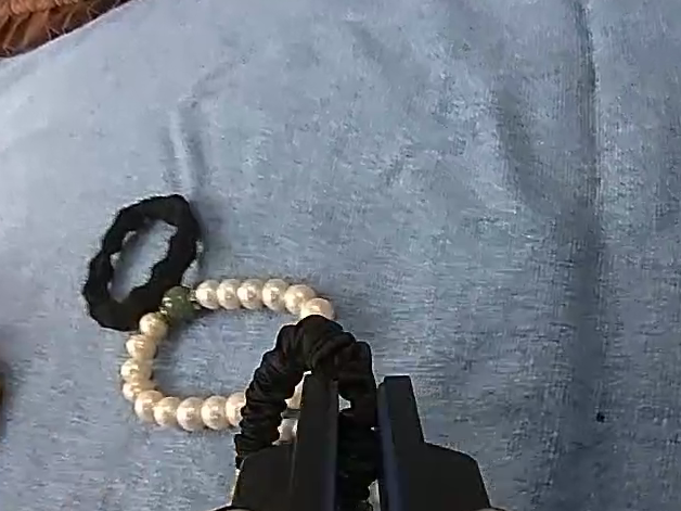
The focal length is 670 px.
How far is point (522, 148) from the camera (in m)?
0.194
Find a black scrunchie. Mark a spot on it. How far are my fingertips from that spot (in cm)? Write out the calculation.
Where the fingertips would meet: at (351, 404), depth ≈ 12.9 cm
Black scrunchie: at (172, 212), depth ≈ 24.6 cm
Ahead = object depth - fingertip depth = 24.6 - 12.9 = 11.7 cm
Right of the fingertips ≈ -6.6 cm
Down from the fingertips ≈ -4.0 cm
Distance = √(ahead² + right² + down²) = √(11.7² + (-6.6)² + (-4.0)²) = 14.0 cm
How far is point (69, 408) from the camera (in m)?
0.218
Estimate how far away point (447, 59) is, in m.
0.235
